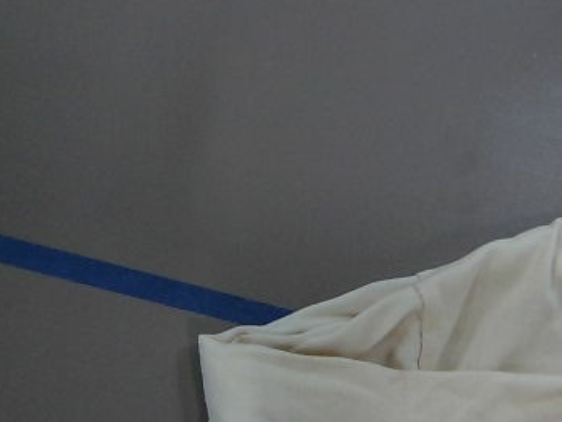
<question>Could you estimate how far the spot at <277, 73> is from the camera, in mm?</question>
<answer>320 mm</answer>
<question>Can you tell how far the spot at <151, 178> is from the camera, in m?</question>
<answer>0.302 m</answer>
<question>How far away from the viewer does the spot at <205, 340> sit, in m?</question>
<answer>0.280 m</answer>
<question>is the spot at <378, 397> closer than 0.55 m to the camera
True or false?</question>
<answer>true</answer>
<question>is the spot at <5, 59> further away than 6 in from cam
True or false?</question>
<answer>true</answer>
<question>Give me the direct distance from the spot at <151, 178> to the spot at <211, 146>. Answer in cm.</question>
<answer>2.7 cm</answer>
